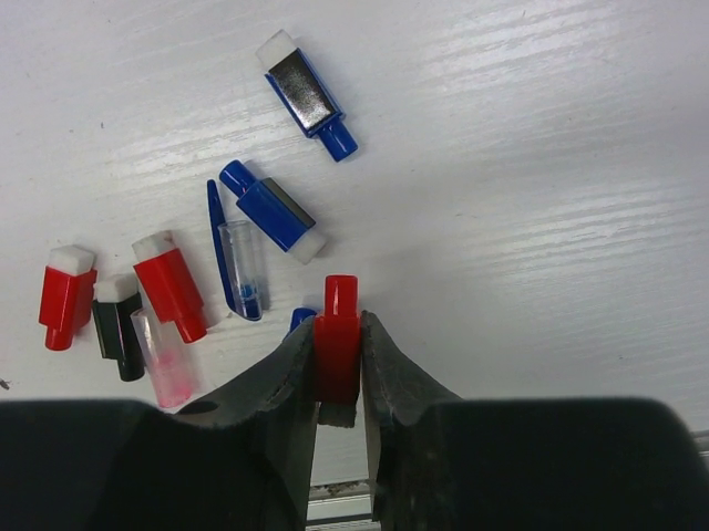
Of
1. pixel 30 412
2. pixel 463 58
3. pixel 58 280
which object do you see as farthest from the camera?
pixel 58 280

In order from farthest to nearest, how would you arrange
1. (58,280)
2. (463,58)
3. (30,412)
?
(58,280) → (463,58) → (30,412)

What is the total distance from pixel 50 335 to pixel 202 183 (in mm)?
84

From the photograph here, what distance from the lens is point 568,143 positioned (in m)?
0.133

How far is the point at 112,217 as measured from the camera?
159mm

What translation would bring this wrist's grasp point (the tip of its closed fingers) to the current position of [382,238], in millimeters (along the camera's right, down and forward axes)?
(14, -29, -1)

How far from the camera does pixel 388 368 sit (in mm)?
95

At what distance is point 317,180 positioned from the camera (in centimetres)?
14.5

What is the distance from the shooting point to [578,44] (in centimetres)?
12.5

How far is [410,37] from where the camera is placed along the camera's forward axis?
0.427ft

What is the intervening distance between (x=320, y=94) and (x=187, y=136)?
0.051 m

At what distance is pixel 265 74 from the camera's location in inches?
5.04

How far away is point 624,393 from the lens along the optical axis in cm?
15.2

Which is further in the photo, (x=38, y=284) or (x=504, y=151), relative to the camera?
(x=38, y=284)

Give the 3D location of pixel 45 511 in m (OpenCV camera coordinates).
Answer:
(-0.021, 0.017, 0.029)

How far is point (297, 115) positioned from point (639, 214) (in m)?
0.110

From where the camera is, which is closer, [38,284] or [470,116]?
[470,116]

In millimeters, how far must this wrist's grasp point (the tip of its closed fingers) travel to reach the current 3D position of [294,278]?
24

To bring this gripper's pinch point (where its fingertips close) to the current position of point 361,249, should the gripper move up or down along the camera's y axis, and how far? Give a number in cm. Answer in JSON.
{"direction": "up", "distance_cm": 2.6}

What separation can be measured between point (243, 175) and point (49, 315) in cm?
9.3

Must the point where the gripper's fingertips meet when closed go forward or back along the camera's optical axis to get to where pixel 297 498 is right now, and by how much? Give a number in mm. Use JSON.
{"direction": "back", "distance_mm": 68}

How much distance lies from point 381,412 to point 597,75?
11.8cm

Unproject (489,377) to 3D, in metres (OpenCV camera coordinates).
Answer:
(0.048, 0.039, 0.157)

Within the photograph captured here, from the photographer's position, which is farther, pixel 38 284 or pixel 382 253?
pixel 38 284

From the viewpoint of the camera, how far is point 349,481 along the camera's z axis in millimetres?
187

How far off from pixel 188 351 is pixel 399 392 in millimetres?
115

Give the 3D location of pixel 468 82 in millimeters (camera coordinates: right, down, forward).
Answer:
(34, -56, 131)
